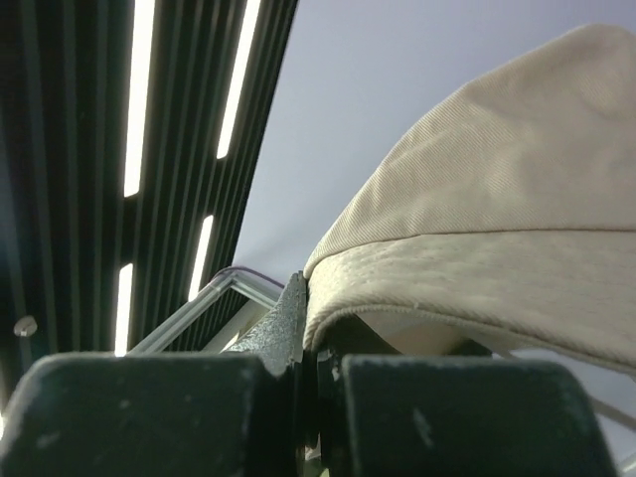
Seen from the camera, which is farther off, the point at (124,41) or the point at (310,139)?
the point at (124,41)
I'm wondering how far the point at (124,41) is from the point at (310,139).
around 142.2 centimetres
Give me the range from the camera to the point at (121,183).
around 207.8 centimetres
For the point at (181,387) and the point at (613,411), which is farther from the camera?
the point at (613,411)
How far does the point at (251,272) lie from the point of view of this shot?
around 91.6 centimetres
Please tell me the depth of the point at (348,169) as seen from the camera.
around 71.4 centimetres
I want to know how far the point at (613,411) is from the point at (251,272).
around 78.0 centimetres
